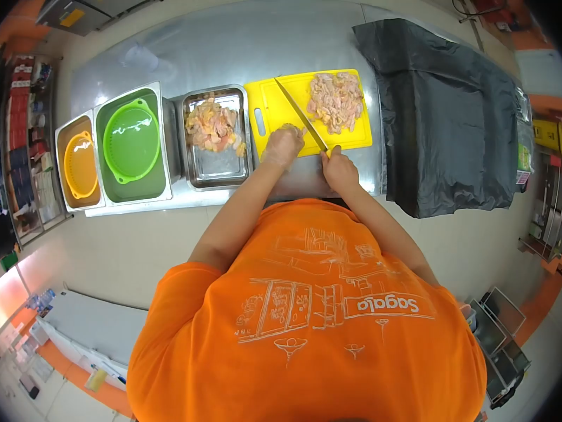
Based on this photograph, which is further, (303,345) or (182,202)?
(182,202)

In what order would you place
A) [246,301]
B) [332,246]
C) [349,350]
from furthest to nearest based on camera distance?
[332,246] > [246,301] > [349,350]

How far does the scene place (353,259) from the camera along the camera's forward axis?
0.964 feet

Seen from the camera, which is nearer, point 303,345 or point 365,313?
point 303,345

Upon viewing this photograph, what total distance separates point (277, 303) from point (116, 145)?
0.637m

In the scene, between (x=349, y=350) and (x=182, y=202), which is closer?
(x=349, y=350)

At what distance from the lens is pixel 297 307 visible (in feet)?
0.688

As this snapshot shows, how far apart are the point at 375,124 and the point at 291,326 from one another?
627 millimetres

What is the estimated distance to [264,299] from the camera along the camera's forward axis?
21.6cm

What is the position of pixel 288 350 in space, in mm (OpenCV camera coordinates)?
(9, 131, 173)

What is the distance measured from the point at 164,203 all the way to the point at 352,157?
64.2cm

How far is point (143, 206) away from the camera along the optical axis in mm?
646

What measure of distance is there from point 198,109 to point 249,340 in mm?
598

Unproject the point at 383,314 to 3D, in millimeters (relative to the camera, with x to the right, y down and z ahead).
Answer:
(109, 107, 188)

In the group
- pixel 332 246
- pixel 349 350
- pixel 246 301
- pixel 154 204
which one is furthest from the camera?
pixel 154 204

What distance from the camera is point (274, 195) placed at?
0.648 m

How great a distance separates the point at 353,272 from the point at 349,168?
33.6 centimetres

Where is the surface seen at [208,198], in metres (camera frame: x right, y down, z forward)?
(-0.235, -0.041, 0.667)

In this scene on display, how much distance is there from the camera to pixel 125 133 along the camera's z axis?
1.584 feet

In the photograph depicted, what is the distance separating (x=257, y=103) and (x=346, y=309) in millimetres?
564

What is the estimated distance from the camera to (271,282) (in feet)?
0.770

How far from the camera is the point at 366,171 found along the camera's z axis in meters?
0.640

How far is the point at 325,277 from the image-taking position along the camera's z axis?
0.859 ft
